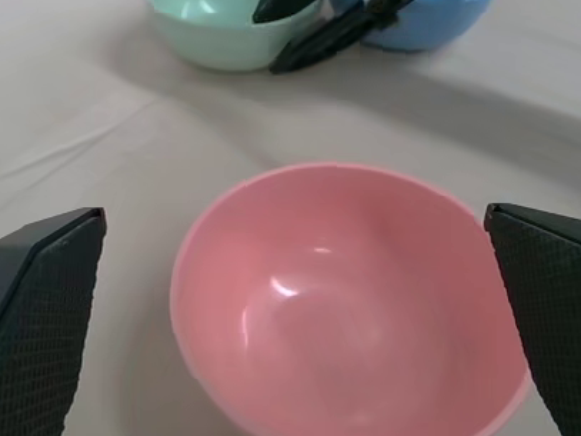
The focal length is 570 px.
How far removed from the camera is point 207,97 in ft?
1.281

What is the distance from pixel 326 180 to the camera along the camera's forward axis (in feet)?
0.863

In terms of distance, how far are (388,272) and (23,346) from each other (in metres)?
0.225

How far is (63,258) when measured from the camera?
0.079 m

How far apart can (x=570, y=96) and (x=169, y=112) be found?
11.04 inches

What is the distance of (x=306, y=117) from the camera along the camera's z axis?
37.6cm

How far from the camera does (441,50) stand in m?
0.441

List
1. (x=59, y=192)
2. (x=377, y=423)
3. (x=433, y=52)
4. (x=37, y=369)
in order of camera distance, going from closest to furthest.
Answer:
(x=37, y=369)
(x=377, y=423)
(x=59, y=192)
(x=433, y=52)

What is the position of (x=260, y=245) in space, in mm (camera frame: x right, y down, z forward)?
(-15, 13, 270)

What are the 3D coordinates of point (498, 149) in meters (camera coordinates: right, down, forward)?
(0.129, -0.043, 0.359)

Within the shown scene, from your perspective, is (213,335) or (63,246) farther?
(213,335)

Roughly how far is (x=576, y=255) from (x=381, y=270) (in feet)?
0.652

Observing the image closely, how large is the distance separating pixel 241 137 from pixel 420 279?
152 millimetres

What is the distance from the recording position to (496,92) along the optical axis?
404 mm

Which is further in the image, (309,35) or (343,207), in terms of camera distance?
(309,35)

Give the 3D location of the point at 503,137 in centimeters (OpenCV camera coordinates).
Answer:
(13.5, -5.2, 36.8)

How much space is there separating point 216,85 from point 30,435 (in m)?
0.356

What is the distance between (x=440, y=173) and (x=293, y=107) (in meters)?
0.108

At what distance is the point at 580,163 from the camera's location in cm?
35.3

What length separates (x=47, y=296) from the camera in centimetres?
7.4

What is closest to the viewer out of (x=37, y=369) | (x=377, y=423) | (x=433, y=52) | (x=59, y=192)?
(x=37, y=369)

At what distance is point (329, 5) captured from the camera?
0.423 metres

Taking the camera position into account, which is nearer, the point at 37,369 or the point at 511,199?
the point at 37,369
